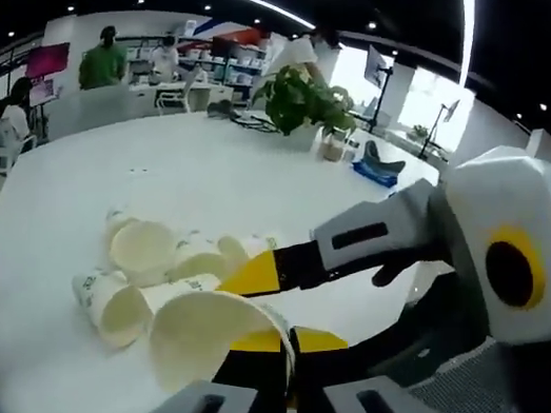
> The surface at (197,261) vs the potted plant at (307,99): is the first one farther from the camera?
no
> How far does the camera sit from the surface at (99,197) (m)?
0.362 meters
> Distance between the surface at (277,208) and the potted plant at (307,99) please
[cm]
46.3 centimeters
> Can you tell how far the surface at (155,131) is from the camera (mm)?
741 millimeters
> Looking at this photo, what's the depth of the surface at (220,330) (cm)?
9.8 centimeters
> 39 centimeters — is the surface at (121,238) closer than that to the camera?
yes
